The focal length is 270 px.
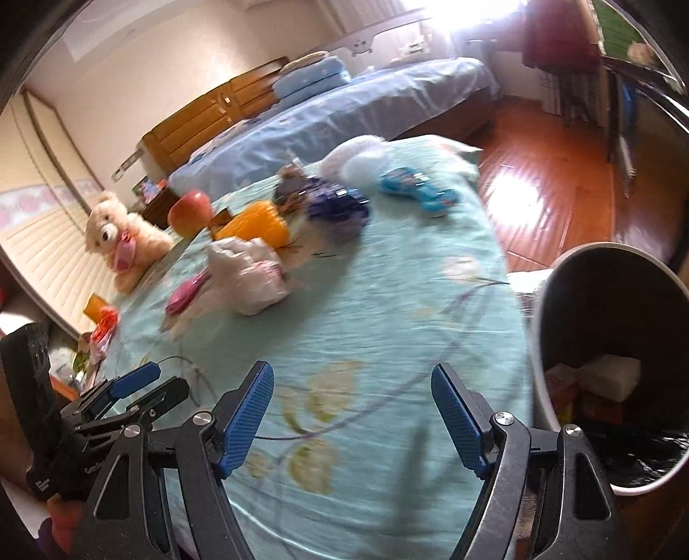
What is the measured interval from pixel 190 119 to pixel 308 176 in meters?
2.50

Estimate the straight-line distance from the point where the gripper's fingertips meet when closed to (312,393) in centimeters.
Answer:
3.9

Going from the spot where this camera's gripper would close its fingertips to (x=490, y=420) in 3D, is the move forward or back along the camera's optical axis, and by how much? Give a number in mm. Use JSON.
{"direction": "back", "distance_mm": 58}

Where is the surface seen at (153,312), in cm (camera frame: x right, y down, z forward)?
(-29.1, 2.3, 31.6)

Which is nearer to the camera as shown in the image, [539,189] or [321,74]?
[539,189]

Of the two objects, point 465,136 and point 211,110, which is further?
point 211,110

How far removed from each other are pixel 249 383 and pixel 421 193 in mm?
205

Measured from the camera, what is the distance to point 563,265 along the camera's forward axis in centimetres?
15.4

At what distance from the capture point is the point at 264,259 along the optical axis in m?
0.22

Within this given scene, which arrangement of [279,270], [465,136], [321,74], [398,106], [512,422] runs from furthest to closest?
[321,74] → [465,136] → [398,106] → [279,270] → [512,422]

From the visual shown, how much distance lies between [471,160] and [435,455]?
1.227ft

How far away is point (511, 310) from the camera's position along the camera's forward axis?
14.4cm

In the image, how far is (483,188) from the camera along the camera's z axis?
97.4cm

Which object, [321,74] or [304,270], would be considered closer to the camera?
[304,270]

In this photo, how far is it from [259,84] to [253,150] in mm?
2333

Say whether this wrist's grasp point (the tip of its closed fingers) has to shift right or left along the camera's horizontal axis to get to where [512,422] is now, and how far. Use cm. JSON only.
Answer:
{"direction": "right", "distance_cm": 5.2}

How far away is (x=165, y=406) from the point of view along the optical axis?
5.47 inches

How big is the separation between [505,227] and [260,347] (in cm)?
92.0

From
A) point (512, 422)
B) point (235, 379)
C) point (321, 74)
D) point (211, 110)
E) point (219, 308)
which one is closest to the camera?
point (512, 422)

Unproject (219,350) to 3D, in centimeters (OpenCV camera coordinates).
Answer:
(-11.2, 4.6, 20.7)

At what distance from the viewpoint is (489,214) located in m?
0.87

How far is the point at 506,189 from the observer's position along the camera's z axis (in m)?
0.92

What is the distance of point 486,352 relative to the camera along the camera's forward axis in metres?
0.13

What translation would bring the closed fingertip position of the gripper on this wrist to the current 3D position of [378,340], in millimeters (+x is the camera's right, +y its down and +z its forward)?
(16, -10, 26)

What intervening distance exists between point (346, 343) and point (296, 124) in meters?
0.74

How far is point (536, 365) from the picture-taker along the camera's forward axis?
0.12m

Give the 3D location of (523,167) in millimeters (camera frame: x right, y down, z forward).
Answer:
(848, -632, 977)
